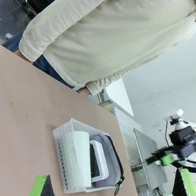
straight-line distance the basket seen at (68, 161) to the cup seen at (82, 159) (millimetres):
41
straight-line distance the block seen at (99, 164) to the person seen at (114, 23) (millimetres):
454
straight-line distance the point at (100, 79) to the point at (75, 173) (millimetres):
448
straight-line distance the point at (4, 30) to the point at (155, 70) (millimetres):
2454
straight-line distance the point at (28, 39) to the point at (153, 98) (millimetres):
3741
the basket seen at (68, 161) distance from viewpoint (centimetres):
60.4
